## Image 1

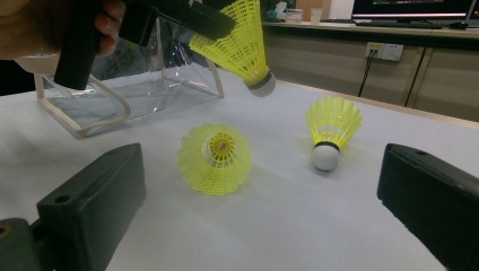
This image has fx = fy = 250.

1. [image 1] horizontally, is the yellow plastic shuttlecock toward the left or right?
right
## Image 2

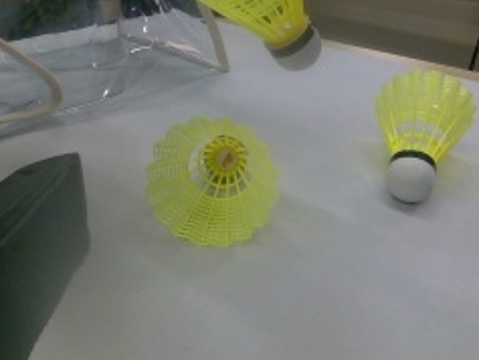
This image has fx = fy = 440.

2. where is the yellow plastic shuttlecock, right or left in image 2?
right
